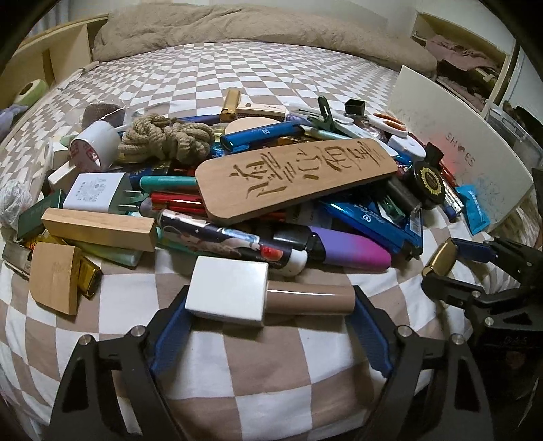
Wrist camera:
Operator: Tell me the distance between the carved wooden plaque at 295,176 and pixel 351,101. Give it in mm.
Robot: 207
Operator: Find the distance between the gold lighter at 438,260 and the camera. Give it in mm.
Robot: 130
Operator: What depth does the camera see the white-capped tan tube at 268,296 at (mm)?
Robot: 96
